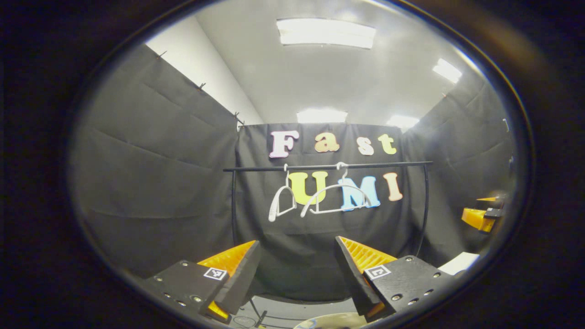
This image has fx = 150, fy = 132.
Which is nearer to us in this shot, the black rail at pixel (329,167) or the point at (321,149)? black rail at pixel (329,167)
In this picture, how far from the camera is the point at (332,201) in metres? Digits only. 1.06
Which is further into the scene, the point at (240,162) or the point at (232,215)? point at (240,162)
I'm trying to figure out if the point at (353,99) or the point at (278,145) is closer to the camera. Which? point at (278,145)
Report the depth value at the point at (281,77). Give it in metres. Digits only. 2.03
Estimate the true distance between the point at (232,215) and the black rail at pixel (329,167). Give it in metres. Digits only. 0.47
Find the real distance, not the image one, between the point at (240,162) and the point at (278,145). Give it in metres. Digits only. 0.40
Distance from the point at (281,77) to the point at (321,149) in metres? Digits only. 1.75
